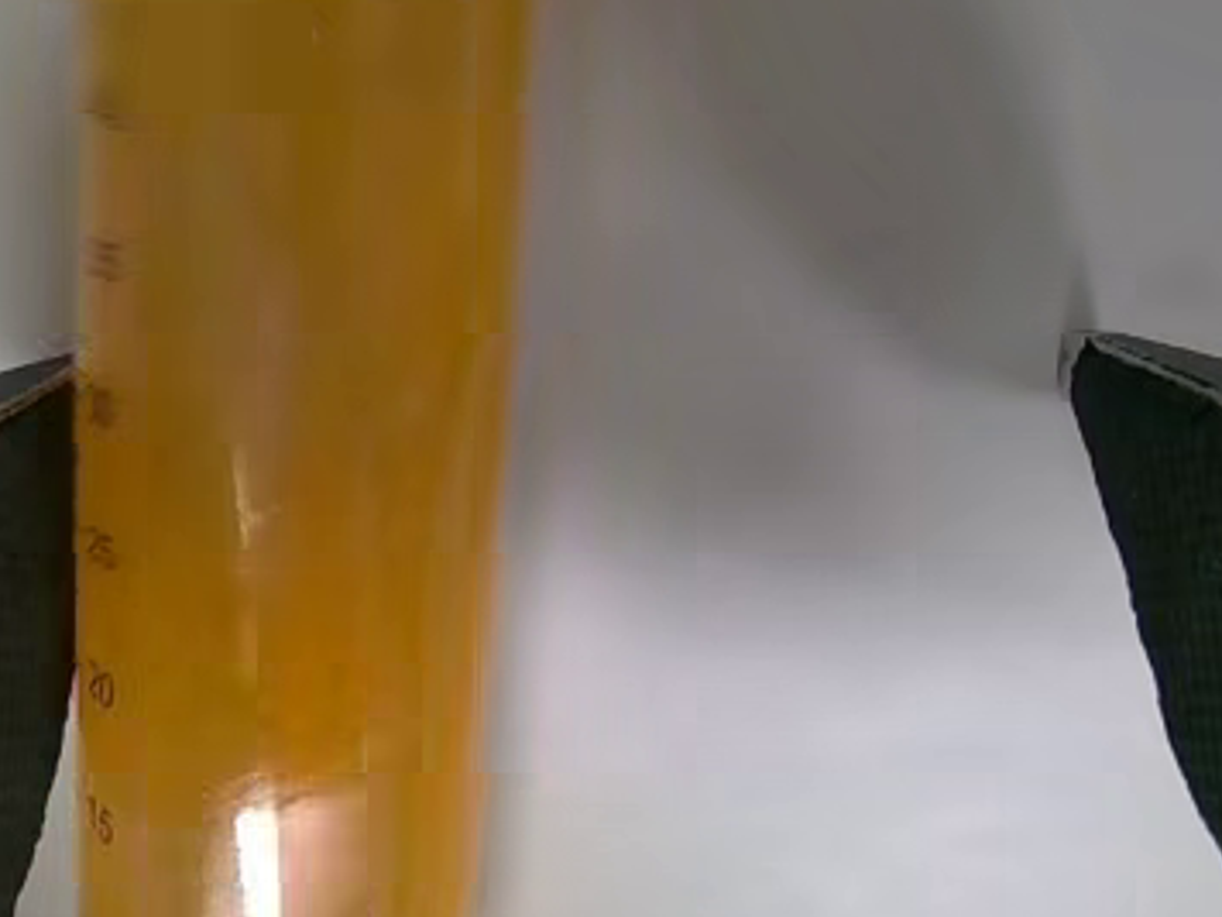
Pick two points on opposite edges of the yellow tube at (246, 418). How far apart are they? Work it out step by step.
Actual span: about 2.7 cm
Endpoints: (80, 417), (502, 422)
Span in pixels = sqrt((502 - 80)^2 + (422 - 417)^2) = 422 px
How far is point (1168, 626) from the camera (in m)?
0.087
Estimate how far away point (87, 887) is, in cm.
8.9
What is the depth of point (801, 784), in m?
0.118
